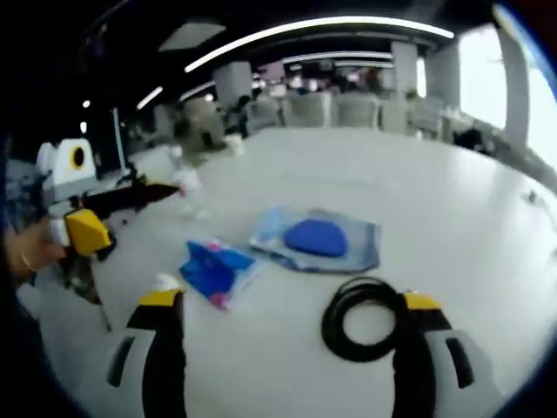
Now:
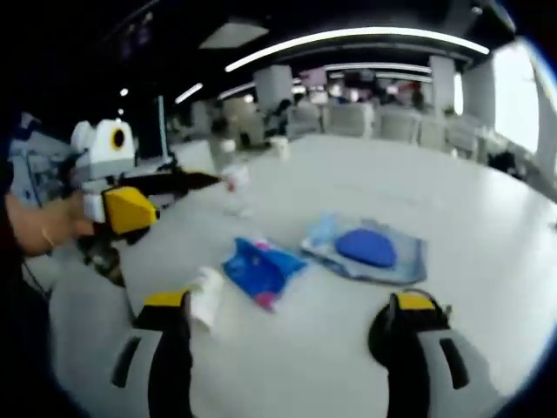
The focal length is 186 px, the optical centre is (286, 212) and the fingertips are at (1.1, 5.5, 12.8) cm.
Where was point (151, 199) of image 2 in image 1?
[111, 217]
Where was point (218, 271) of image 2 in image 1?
[173, 276]
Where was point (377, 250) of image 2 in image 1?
[326, 239]
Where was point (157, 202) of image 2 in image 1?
[117, 218]
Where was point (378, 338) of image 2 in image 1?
[329, 329]
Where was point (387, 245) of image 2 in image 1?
[338, 233]
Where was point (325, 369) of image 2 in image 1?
[282, 363]
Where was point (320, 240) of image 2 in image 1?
[268, 235]
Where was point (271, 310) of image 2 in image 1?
[225, 309]
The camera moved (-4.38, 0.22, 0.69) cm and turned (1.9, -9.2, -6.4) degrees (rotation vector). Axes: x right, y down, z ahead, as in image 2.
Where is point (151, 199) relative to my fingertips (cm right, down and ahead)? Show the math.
Match in image 1: (111, 217)
Lens distortion: too large to triangulate
Depth ≈ 18.6 cm
Right of the camera ≈ -16.7 cm
Down from the camera ≈ -1.6 cm
Offset = (right, down, depth) - fingertips = (-16.7, -1.6, 18.6) - (1.1, 5.5, 12.8) = (-17.8, -7.1, 5.8) cm
If I closed now, would that point be between the fingertips? no
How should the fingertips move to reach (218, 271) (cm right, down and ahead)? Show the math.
Match in image 1: (173, 276)
Lens distortion: too large to triangulate
Depth ≈ 30.5 cm
Right of the camera ≈ -12.2 cm
Down from the camera ≈ 10.5 cm
Offset = (right, down, depth) - fingertips = (-12.2, 10.5, 30.5) - (1.1, 5.5, 12.8) = (-13.3, 5.0, 17.7) cm
If I closed now, would that point be between the fingertips? no
